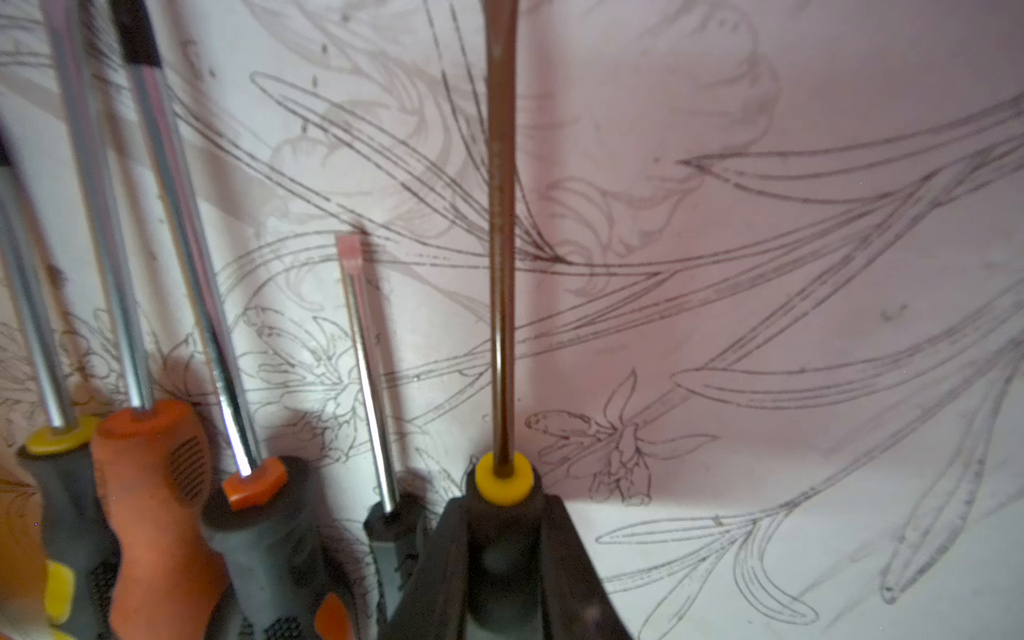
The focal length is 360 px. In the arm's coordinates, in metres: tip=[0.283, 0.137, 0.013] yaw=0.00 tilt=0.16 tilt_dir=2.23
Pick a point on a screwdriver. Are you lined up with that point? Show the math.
Screwdriver: at (80, 541)
Where the gripper would land: (505, 519)
Error right in the picture ≈ -0.120 m
Error up in the picture ≈ -0.011 m
Picture right, in the arm's axes = (cos(yaw), sin(yaw)) = (cos(0.00), sin(0.00)) = (1.000, 0.000)
Picture up, in the arm's axes = (-sin(yaw), cos(yaw)) = (0.000, 1.000)
Move = error right × picture right + error up × picture up = -0.120 × (1.000, 0.000) + (-0.011) × (0.000, 1.000) = (-0.120, -0.011) m
New position = tip + move = (0.283, 0.137) + (-0.120, -0.011) = (0.163, 0.126) m
Length of the move = √((-0.120)² + (-0.011)²) = 0.121 m
Lined up (within 0.02 m)? 0.121 ≥ 0.02, so no
